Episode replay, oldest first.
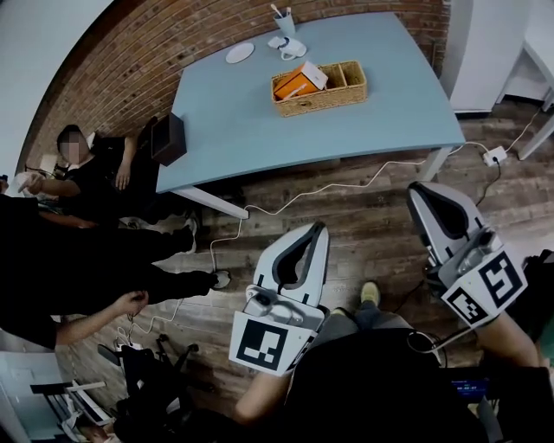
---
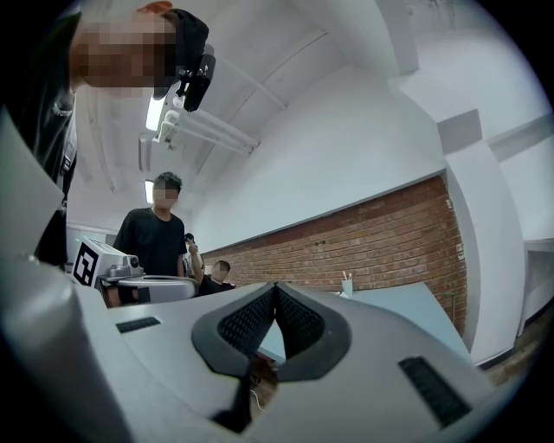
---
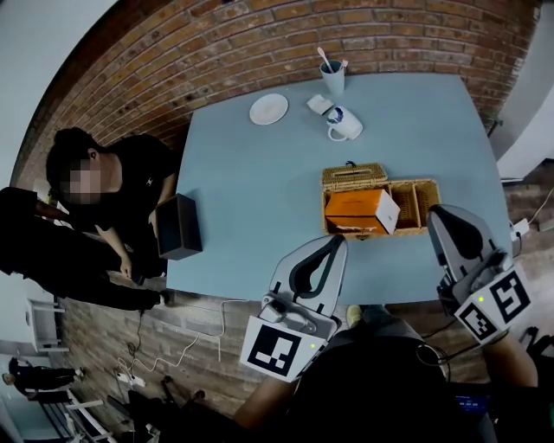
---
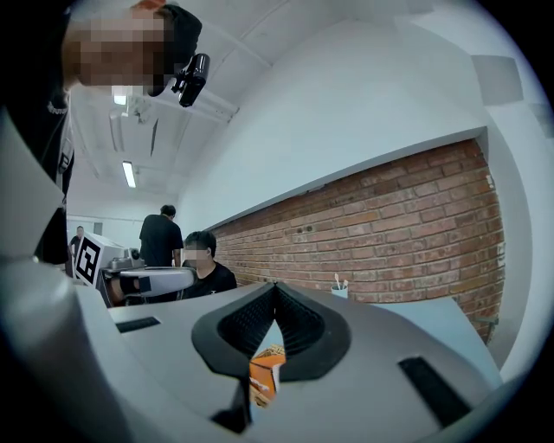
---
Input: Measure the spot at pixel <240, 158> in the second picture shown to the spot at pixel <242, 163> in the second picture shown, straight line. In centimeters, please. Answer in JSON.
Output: {"result_cm": 17.8}
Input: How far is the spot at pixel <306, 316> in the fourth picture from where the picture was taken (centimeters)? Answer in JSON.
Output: {"result_cm": 6.5}
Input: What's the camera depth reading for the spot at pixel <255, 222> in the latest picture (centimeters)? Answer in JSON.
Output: {"result_cm": 114.4}
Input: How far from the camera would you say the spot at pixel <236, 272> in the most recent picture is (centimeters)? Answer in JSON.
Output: {"result_cm": 134.0}
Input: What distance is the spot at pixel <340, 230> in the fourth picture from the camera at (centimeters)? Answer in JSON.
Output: {"result_cm": 66.6}
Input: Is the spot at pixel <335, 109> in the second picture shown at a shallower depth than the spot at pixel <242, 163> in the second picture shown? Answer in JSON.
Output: {"result": true}
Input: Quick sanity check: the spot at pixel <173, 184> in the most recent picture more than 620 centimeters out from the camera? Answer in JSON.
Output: {"result": false}
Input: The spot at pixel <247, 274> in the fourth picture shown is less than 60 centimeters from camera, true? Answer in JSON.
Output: {"result": false}
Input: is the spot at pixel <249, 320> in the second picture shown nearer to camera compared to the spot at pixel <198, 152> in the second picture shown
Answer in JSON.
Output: {"result": true}
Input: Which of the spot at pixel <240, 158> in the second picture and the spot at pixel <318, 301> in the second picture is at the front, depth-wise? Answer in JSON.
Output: {"result": "spot at pixel <318, 301> in the second picture"}
